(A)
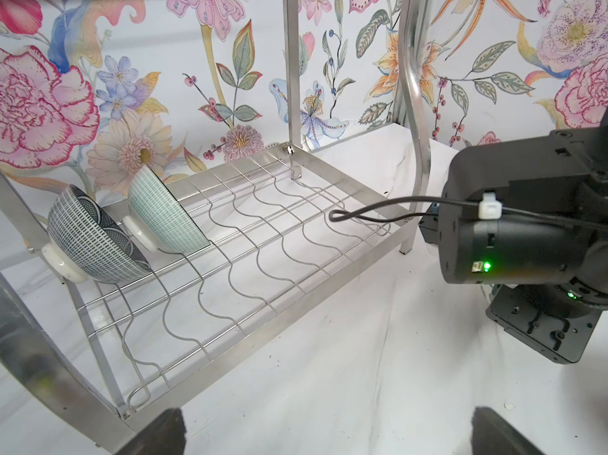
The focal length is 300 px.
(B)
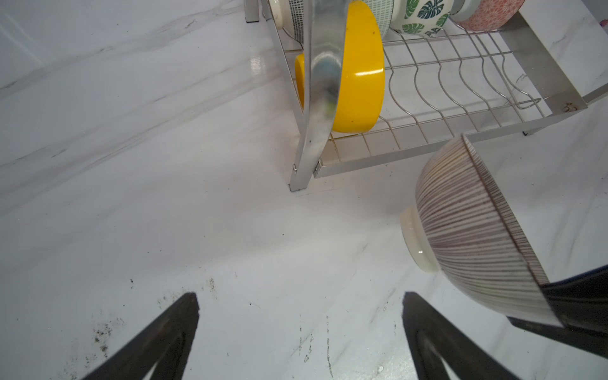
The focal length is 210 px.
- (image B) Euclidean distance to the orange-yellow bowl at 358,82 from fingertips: 15.7 centimeters
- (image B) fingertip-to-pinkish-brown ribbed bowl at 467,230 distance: 9.6 centimeters
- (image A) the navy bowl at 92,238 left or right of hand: left
